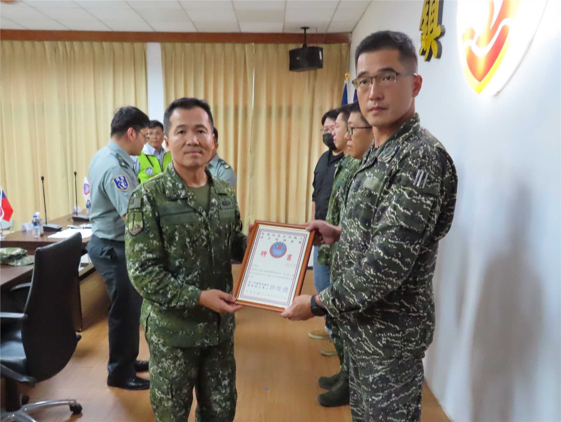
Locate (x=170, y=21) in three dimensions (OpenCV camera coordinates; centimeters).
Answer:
(-122, -211, 442)

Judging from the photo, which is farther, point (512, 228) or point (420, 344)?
point (512, 228)

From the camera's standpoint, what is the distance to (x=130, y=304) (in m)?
2.32

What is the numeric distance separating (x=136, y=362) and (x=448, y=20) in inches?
104

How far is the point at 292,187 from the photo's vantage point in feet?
16.6

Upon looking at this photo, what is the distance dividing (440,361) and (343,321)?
3.84 ft

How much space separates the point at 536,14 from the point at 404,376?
116 cm

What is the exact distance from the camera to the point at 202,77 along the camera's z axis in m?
4.97

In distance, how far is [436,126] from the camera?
2.21 m

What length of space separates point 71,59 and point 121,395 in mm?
4355

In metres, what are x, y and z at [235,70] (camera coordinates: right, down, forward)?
(-0.56, -1.75, 4.96)

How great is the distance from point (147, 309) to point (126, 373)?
43.8 inches

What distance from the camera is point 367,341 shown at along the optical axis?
1153 mm

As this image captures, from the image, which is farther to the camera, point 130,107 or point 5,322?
point 130,107

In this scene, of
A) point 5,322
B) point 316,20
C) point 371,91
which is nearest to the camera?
point 371,91

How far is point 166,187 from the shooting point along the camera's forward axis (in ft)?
4.50

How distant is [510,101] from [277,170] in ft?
12.5

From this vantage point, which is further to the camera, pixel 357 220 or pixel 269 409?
pixel 269 409

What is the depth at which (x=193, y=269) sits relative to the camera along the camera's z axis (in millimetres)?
1374

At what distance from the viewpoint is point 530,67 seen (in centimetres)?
128

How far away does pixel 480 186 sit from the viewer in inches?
64.4

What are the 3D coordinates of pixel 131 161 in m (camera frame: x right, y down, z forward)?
(-0.92, -0.31, 2.46)

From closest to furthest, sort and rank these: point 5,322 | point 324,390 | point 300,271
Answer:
point 300,271, point 5,322, point 324,390
